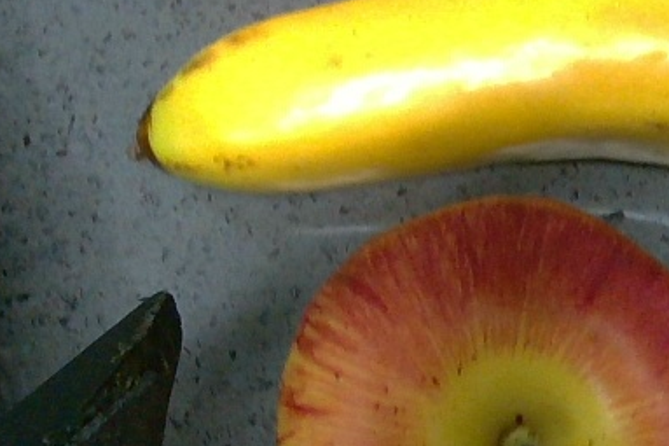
[request] Euclidean distance, fingertips → the long curved yellow banana at (x=573, y=69)? Use millimeters. Reply in plain English.
[reply] That's about 52 millimetres.
